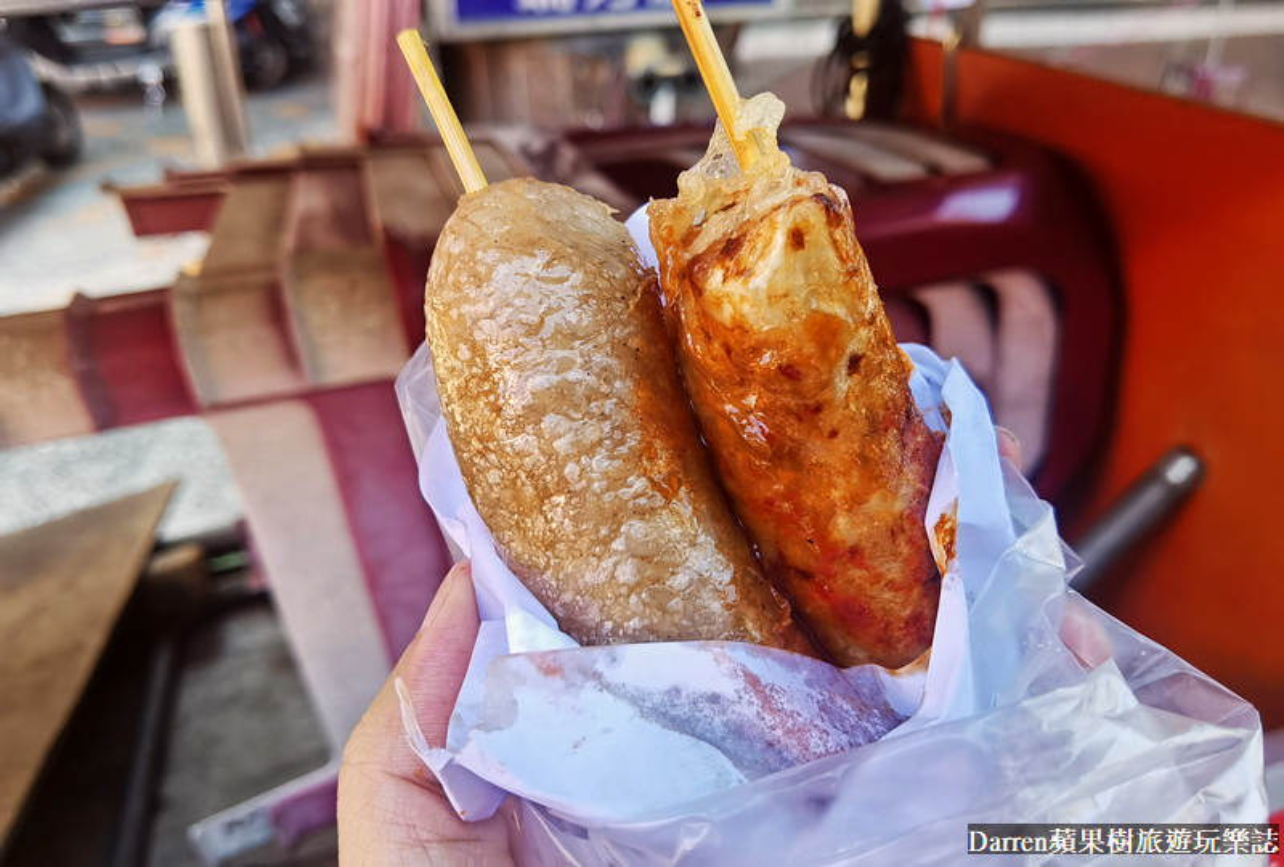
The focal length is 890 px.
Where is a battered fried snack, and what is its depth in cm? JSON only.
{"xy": [804, 397], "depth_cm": 19.7}
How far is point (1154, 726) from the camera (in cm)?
21.1
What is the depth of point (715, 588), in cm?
21.9
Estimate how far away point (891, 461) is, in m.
0.22
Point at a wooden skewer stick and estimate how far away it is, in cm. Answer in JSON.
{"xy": [442, 111], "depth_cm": 21.3}
